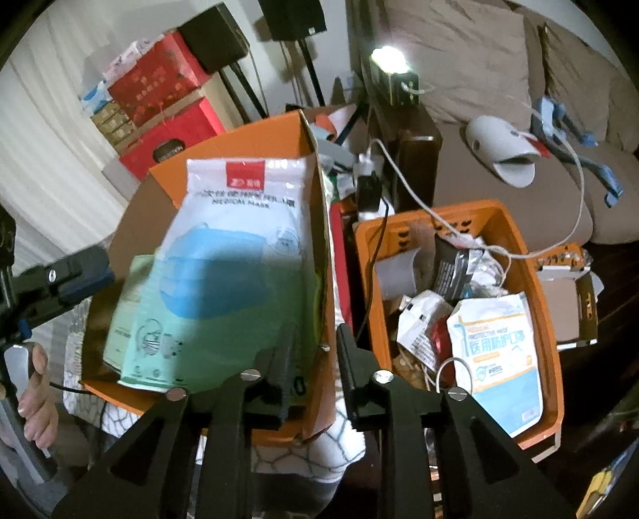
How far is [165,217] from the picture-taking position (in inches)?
11.94

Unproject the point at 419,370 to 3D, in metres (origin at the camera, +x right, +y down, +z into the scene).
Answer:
(0.120, 0.118, 0.243)

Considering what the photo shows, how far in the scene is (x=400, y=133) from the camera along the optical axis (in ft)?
1.113

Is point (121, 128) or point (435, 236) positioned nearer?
point (435, 236)

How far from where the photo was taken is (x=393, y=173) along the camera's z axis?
40.3cm

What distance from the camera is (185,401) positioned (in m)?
0.062

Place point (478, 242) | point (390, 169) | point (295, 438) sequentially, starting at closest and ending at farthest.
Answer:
1. point (295, 438)
2. point (478, 242)
3. point (390, 169)

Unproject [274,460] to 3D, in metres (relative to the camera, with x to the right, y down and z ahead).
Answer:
(-0.032, 0.164, 0.160)

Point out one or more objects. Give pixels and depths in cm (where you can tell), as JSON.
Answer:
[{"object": "orange plastic basket", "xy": [535, 280]}, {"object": "bright lamp", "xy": [389, 60], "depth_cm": 32.4}, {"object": "sofa", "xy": [479, 79]}]

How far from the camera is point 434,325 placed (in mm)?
242

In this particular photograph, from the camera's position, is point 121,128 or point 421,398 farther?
point 121,128

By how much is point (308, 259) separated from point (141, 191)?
0.254 metres

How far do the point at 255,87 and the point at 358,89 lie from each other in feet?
1.269

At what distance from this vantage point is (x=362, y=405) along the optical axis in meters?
0.070

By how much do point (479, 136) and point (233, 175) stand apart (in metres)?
0.566

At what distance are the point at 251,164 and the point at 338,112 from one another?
20.35 inches

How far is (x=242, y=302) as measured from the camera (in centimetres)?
16.6

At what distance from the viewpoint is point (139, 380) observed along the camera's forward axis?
11.9 centimetres
